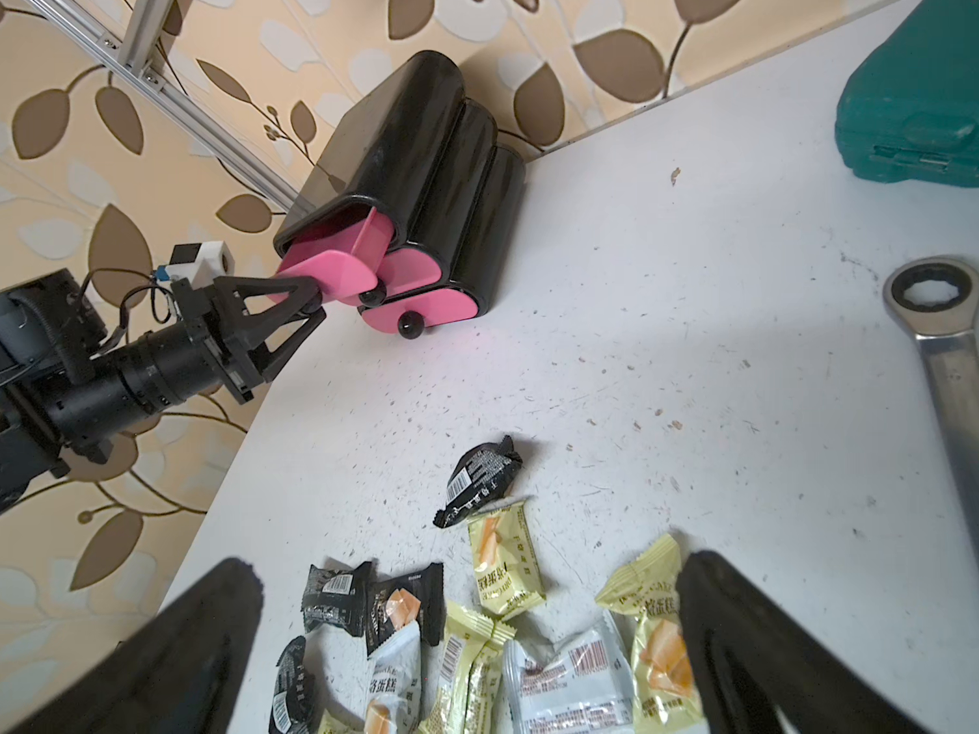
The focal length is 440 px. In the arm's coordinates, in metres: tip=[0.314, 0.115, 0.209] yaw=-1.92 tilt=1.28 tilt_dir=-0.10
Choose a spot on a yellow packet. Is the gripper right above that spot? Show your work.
Yellow packet: pixel (508, 573)
Spot straight below the gripper: (722, 680)
Gap right in the image: about -0.109 m
Gap up in the image: about 0.058 m
Image right, in the arm's axes = (cos(yaw), sin(yaw)) = (cos(-1.92), sin(-1.92)) = (-0.342, -0.940)
Image up, in the arm's axes = (-sin(yaw), cos(yaw)) = (0.940, -0.342)
Move = gap right * image right + gap up * image up = -0.109 * (-0.342, -0.940) + 0.058 * (0.940, -0.342) = (0.092, 0.083) m
Goal = tip + move = (0.314, 0.115) + (0.092, 0.083) = (0.406, 0.198) m
Length of the move = sqrt(0.092^2 + 0.083^2) = 0.124 m
Lined up (within 0.02 m)? 0.124 >= 0.02, so no
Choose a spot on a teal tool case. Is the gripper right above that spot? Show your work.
Teal tool case: pixel (954, 109)
Spot straight below the gripper: (722, 680)
Gap right in the image: about 0.196 m
Gap up in the image: about 0.199 m
Image right, in the arm's axes = (cos(yaw), sin(yaw)) = (cos(-1.92), sin(-1.92)) = (-0.342, -0.940)
Image up, in the arm's axes = (-sin(yaw), cos(yaw)) = (0.940, -0.342)
Move = gap right * image right + gap up * image up = 0.196 * (-0.342, -0.940) + 0.199 * (0.940, -0.342) = (0.120, -0.252) m
Goal = tip + move = (0.314, 0.115) + (0.120, -0.252) = (0.434, -0.137) m
Length of the move = sqrt(0.120^2 + (-0.252)^2) = 0.279 m
Lined up (within 0.02 m)? 0.279 >= 0.02, so no
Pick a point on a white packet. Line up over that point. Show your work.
White packet: pixel (395, 689)
Spot straight below the gripper: (722, 680)
Gap right in the image: about -0.204 m
Gap up in the image: about 0.004 m
Image right, in the arm's axes = (cos(yaw), sin(yaw)) = (cos(-1.92), sin(-1.92)) = (-0.342, -0.940)
Image up, in the arm's axes = (-sin(yaw), cos(yaw)) = (0.940, -0.342)
Move = gap right * image right + gap up * image up = -0.204 * (-0.342, -0.940) + 0.004 * (0.940, -0.342) = (0.074, 0.190) m
Goal = tip + move = (0.314, 0.115) + (0.074, 0.190) = (0.388, 0.305) m
Length of the move = sqrt(0.074^2 + 0.190^2) = 0.204 m
Lined up to begin with (within 0.02 m)? 0.204 >= 0.02, so no
